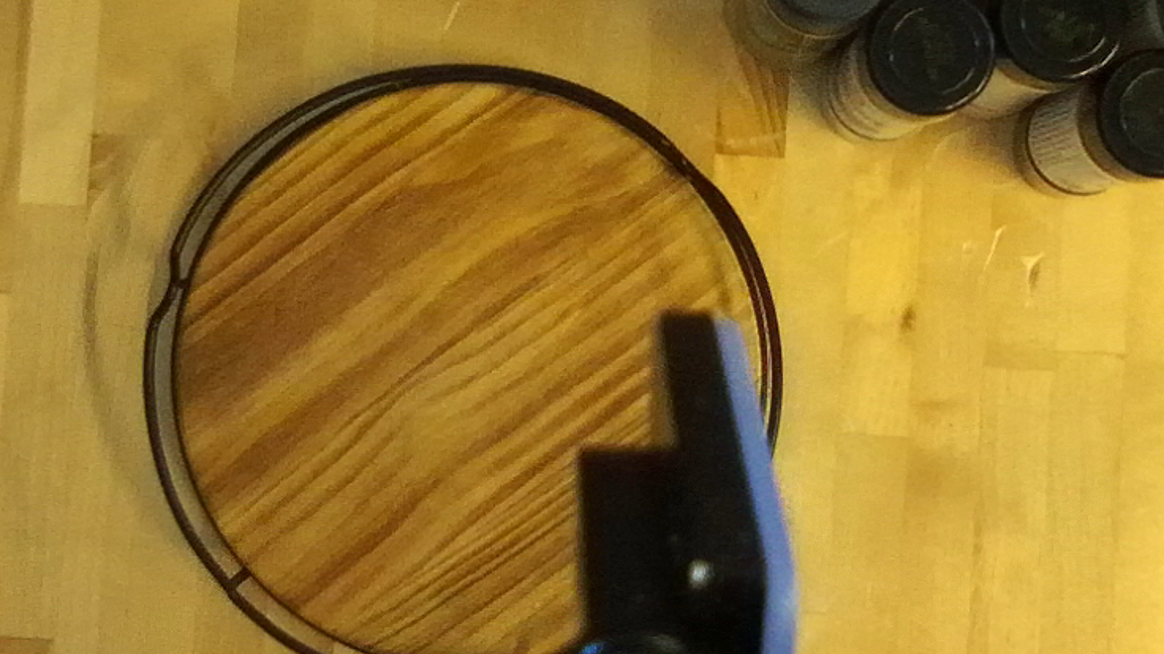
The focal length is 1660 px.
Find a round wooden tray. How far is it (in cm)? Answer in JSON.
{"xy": [449, 237], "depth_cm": 64.8}
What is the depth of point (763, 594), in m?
0.110
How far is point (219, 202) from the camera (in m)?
0.653
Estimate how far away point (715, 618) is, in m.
0.110
